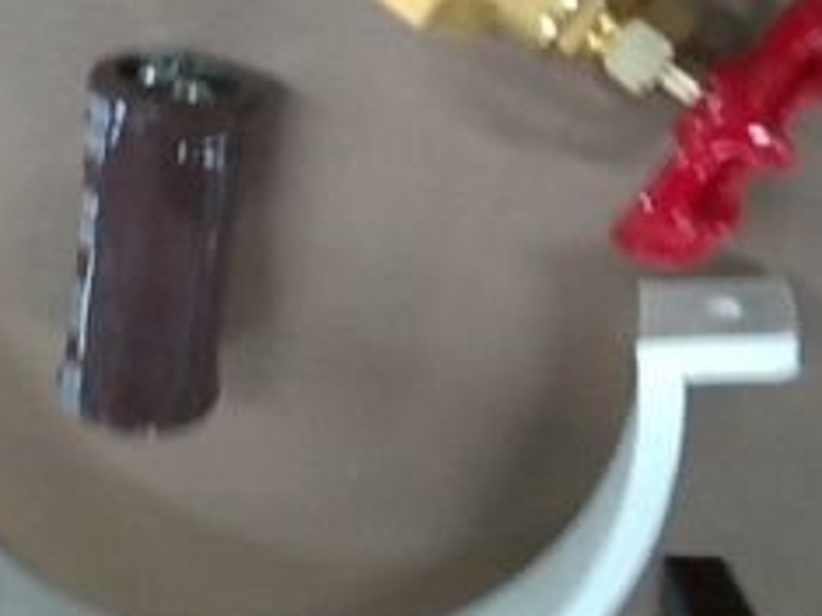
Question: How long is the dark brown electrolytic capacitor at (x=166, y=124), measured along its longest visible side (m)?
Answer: Estimated 0.065 meters.

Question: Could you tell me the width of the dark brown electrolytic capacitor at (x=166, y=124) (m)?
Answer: Around 0.024 meters across.

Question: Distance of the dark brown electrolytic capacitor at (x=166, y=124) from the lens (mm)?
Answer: The depth is 216 millimeters.

